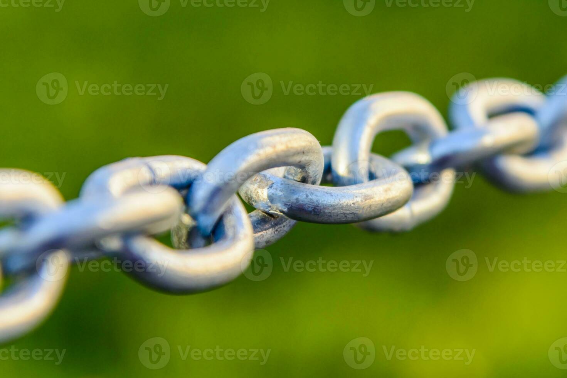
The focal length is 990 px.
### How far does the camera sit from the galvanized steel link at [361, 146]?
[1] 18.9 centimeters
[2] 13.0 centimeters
1

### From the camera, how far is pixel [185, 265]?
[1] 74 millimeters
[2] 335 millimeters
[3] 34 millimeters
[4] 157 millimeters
4

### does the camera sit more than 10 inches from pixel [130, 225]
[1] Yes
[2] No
2

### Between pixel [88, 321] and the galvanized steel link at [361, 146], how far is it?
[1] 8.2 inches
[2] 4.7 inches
2

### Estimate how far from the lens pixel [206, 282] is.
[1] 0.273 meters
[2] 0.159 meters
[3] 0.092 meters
2

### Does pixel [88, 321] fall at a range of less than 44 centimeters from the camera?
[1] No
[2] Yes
2

